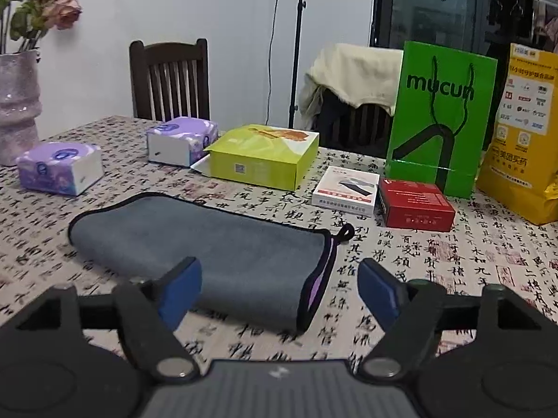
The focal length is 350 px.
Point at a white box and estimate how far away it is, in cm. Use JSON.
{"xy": [349, 191], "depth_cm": 54.7}
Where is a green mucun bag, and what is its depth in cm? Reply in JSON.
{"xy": [446, 86], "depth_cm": 54.7}
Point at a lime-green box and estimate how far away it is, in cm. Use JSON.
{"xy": [256, 154], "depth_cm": 58.7}
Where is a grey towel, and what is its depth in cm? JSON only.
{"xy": [264, 272], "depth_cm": 33.3}
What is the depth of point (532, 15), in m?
2.234
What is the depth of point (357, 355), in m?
0.277
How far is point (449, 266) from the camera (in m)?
0.406
